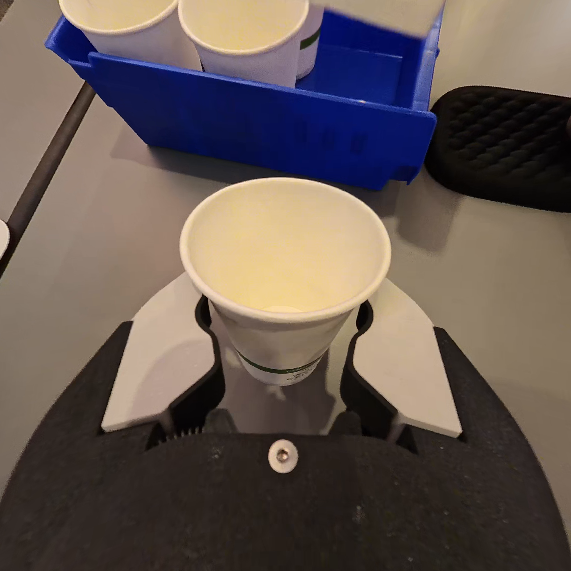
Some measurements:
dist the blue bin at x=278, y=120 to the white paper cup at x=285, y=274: 0.127 meters.
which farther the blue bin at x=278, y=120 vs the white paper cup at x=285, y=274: The blue bin.
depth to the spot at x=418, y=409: 0.063 meters.
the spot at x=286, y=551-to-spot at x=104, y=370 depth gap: 0.031 meters.
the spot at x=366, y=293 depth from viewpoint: 0.087 meters.
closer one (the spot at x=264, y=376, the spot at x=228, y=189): The spot at x=228, y=189.
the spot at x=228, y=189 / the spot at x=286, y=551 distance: 0.123 meters.
